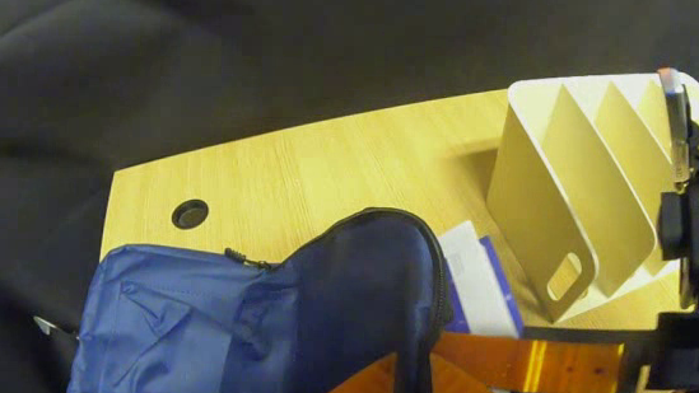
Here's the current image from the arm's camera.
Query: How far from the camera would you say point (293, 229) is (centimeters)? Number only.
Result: 54.3
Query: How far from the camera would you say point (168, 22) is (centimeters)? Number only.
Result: 43.5
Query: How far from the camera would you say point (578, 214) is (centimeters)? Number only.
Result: 45.4
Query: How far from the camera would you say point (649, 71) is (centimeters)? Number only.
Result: 71.2
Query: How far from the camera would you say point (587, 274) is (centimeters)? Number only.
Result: 33.2
